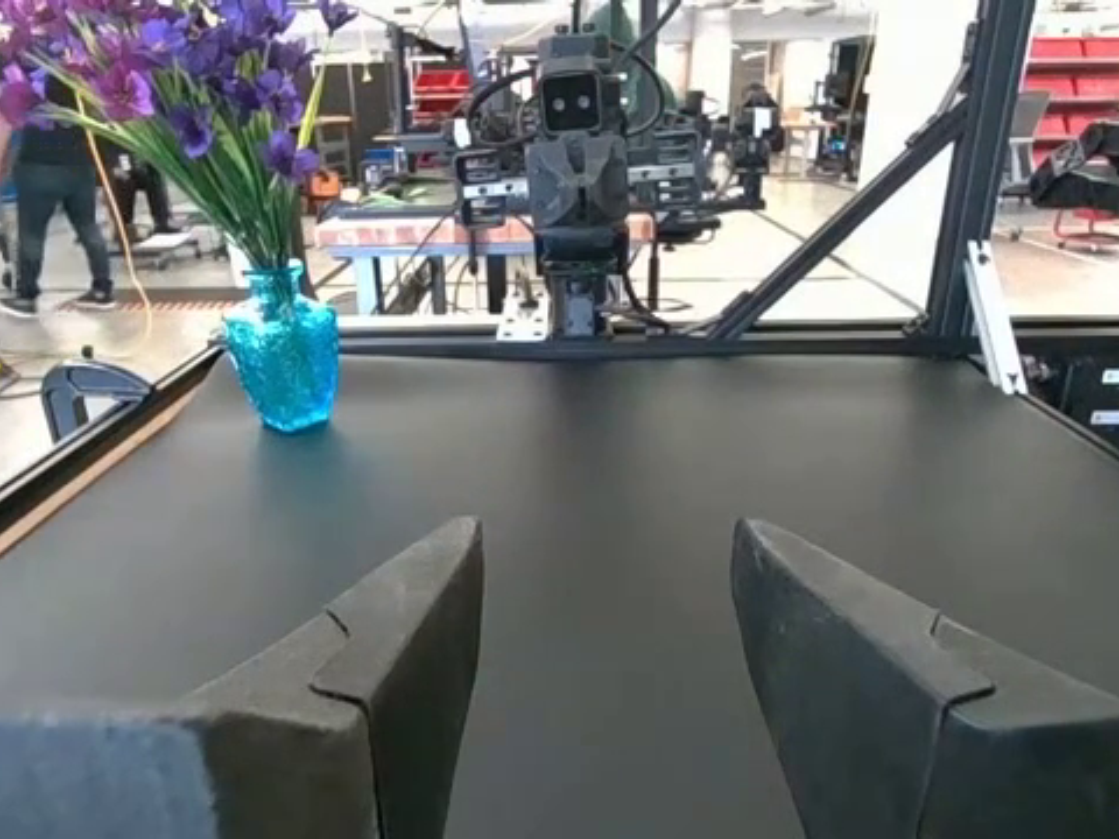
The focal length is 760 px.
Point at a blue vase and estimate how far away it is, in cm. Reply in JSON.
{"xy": [280, 325], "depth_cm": 58.1}
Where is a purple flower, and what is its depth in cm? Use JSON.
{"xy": [127, 94], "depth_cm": 43.3}
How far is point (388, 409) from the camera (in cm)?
66.2
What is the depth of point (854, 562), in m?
0.426
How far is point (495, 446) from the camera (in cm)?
58.9
